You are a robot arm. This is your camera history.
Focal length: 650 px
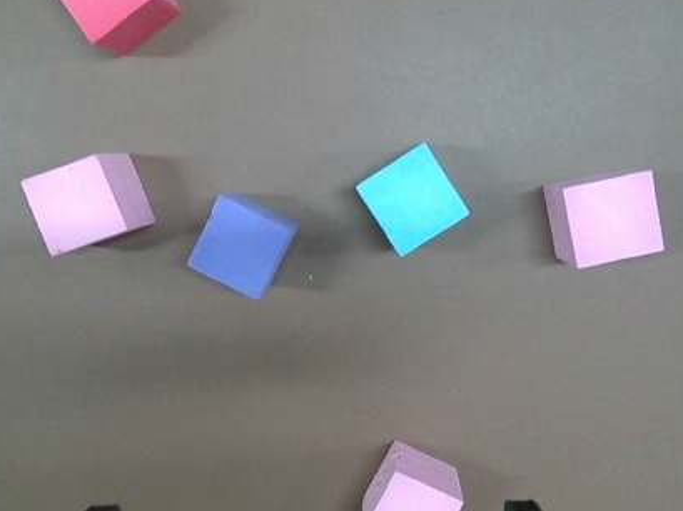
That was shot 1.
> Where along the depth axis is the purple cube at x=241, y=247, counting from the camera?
Approx. 47.3 centimeters.
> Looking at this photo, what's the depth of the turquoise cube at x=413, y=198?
Approx. 46.0 centimeters.
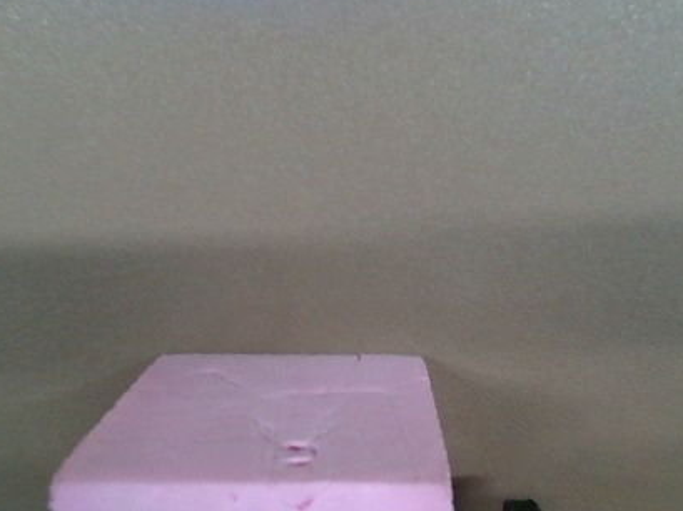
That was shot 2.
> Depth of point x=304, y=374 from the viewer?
Approx. 14.3 centimeters.
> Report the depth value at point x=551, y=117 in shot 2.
Approx. 14.5 centimeters.
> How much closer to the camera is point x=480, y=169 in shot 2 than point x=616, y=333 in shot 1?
37.3 centimeters.
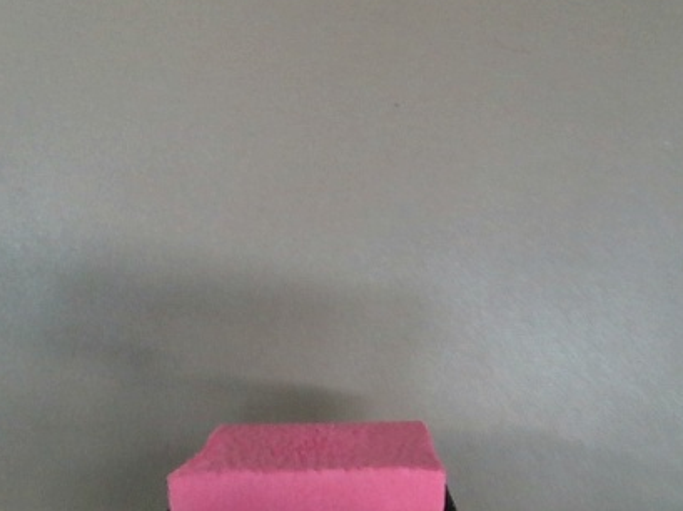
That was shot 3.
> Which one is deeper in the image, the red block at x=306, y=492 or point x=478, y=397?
Point x=478, y=397.
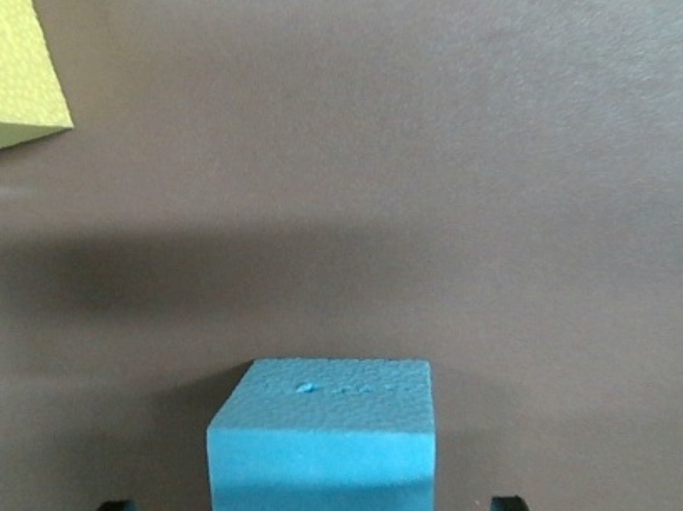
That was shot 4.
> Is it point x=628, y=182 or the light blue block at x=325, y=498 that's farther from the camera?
Point x=628, y=182.
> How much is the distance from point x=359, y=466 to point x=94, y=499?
Approx. 12.8 centimeters.
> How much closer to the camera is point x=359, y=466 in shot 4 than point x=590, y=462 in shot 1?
37.6 centimeters.
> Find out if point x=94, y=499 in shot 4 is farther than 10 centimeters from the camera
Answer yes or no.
Yes.
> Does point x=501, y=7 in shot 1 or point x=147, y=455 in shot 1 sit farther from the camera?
Point x=147, y=455 in shot 1.
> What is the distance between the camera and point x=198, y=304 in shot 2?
Approx. 15.6 centimeters.
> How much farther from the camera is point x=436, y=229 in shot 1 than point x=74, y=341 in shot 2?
30.2 centimeters.
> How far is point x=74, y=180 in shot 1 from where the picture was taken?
Approx. 47.4 centimeters.
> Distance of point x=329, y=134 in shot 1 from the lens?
Approx. 51.5 centimeters.
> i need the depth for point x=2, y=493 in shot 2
Approx. 16.8 centimeters.
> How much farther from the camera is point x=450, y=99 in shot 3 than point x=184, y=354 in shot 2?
10.3 centimeters.
